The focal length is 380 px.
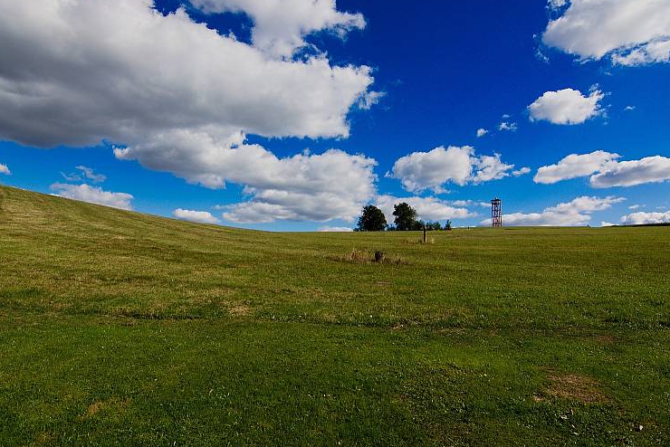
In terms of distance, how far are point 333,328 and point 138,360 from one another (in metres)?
8.24

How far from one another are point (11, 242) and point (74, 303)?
20.5 metres

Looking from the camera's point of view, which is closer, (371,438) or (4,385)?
(371,438)

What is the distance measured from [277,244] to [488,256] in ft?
97.2

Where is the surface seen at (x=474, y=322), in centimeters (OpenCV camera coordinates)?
(709, 503, 1903)

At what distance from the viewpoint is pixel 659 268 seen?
32.2m

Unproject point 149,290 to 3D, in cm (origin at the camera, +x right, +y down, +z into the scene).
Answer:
(-1186, 427, 2449)

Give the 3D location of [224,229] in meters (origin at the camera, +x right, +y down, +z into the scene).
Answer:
(-22.91, 1.24, 79.06)

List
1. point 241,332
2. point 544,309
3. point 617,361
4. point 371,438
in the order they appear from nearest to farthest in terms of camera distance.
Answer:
point 371,438 < point 617,361 < point 241,332 < point 544,309

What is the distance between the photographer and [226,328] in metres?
18.1

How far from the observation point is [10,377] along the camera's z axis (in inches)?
484

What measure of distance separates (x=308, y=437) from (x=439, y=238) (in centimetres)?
7163

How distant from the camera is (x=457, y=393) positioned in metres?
11.7

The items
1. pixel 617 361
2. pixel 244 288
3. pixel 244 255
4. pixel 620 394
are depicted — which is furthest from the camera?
pixel 244 255

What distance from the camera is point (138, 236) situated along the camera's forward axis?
48.5m

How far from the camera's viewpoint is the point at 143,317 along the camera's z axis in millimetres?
19881

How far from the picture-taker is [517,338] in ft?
55.1

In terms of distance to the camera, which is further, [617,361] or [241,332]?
[241,332]

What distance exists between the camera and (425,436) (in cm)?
971

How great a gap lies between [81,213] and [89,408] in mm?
62880

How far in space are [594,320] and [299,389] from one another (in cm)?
1591

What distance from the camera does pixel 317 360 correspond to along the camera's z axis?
14.2 metres
